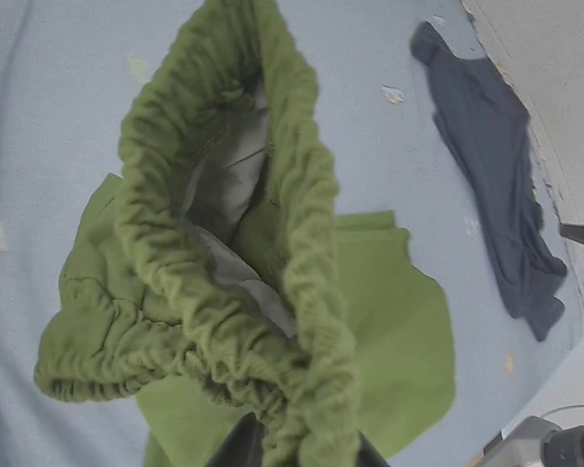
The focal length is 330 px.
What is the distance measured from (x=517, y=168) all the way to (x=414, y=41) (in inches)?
13.92

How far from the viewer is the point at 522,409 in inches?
17.35

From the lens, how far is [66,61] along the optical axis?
0.28 meters

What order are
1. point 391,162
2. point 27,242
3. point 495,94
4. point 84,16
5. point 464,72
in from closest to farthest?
point 27,242 < point 84,16 < point 391,162 < point 464,72 < point 495,94

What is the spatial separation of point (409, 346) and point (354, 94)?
0.35 meters

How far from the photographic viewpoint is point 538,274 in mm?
520

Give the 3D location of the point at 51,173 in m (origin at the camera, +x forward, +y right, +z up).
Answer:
(0.247, -0.213, 0.054)

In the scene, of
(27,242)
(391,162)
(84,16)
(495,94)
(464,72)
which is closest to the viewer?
(27,242)

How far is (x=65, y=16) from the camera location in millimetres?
288

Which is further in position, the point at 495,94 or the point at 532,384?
the point at 495,94

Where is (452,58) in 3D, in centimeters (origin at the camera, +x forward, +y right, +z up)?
(56.4, 31.8, 35.1)

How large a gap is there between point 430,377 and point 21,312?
0.40 meters

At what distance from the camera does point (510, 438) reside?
40.9 cm

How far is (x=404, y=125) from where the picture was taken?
48.3cm

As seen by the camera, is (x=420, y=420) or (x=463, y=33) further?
(x=463, y=33)

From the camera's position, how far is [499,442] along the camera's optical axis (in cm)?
40.6

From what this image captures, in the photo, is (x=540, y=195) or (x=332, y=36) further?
(x=540, y=195)

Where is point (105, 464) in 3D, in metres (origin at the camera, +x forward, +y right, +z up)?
(0.201, -0.150, -0.183)

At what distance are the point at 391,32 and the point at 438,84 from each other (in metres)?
0.14

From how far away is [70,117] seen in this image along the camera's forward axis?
266 millimetres

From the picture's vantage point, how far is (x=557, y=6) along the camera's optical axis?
0.60m

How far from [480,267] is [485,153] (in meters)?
0.25

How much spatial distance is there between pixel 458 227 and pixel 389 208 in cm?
14.7
